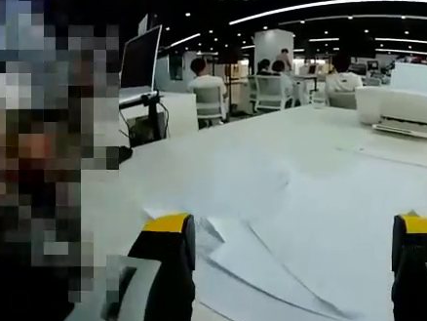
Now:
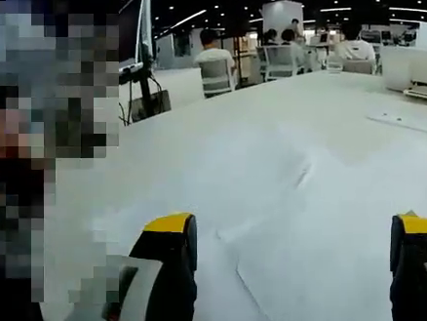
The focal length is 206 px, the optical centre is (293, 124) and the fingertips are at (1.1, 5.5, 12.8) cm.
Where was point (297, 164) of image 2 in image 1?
[280, 185]
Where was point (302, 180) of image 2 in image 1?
[284, 198]
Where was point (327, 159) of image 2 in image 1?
[305, 181]
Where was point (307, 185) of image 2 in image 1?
[288, 202]
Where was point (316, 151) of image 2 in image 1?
[296, 175]
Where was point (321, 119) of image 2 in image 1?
[302, 149]
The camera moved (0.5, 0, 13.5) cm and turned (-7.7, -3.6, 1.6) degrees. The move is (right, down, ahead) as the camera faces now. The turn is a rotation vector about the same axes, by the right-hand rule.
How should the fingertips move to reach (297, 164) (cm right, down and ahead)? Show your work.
In image 1: (280, 185)
Lens distortion: too large to triangulate
Depth ≈ 24.0 cm
Right of the camera = (x - centre x) * depth / focal length = (297 - 293) * 24.0 / 206 = 0.5 cm
Down from the camera = (y - centre y) * depth / focal length = (164 - 124) * 24.0 / 206 = 4.7 cm
From the fingertips = (right, down, depth) - fingertips = (0.5, 4.7, 24.0) - (1.1, 5.5, 12.8) = (-0.6, -0.8, 11.2) cm
Would the fingertips close on that exact spot? no
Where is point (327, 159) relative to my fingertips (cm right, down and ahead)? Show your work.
In image 1: (305, 181)
Lens distortion: small
With the camera's turn undone = (305, 181) rotated by (7.7, 3.6, -1.6) degrees = (319, 152)
Parallax in x = 319 - 327 = -8 px, too small to triangulate
Depth ≈ 24.7 cm
Right of the camera ≈ 4.2 cm
Down from the camera ≈ 4.3 cm
From the fingertips = (right, down, depth) - fingertips = (4.2, 4.3, 24.7) - (1.1, 5.5, 12.8) = (3.1, -1.2, 11.9) cm
Would the fingertips close on that exact spot? no
